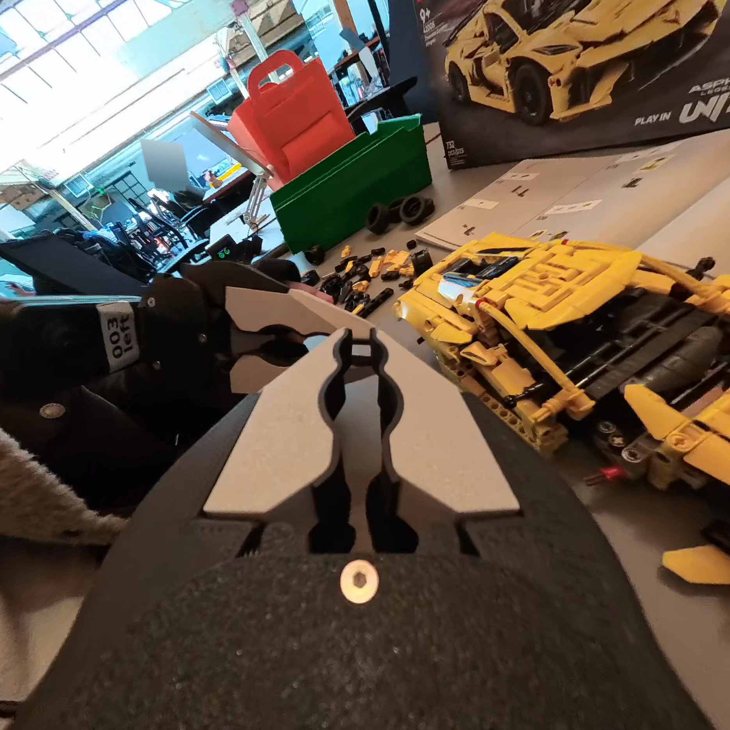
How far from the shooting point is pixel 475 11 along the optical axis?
38.2 centimetres

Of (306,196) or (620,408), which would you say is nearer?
(620,408)

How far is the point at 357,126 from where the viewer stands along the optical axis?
1.421 metres

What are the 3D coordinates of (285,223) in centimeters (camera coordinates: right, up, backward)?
(-13.2, 23.7, -52.3)

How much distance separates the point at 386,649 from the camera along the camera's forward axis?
4.3cm

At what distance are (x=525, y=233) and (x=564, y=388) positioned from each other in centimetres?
23.7

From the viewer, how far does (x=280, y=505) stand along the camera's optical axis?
0.065 meters

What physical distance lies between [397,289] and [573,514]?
1.101ft

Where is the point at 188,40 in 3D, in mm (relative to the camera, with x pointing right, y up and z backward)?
(-2568, 4749, -4577)

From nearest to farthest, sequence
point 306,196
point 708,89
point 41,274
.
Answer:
point 708,89 < point 306,196 < point 41,274

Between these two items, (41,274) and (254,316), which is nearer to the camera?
(254,316)

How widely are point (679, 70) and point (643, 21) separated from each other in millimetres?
55

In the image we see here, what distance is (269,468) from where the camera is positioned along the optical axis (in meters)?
0.073

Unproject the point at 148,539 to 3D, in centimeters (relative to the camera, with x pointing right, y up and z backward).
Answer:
(-4.1, -3.2, -5.9)

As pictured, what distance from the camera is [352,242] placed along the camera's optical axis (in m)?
0.550

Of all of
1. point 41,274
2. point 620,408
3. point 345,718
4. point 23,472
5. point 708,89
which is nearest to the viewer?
point 345,718

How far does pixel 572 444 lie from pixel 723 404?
0.216 feet

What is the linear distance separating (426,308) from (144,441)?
0.288m

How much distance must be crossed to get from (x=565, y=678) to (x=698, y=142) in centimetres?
41.9

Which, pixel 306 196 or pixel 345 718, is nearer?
pixel 345 718

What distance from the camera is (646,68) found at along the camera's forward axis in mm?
304

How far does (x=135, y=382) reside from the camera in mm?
299

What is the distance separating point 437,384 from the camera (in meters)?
0.099
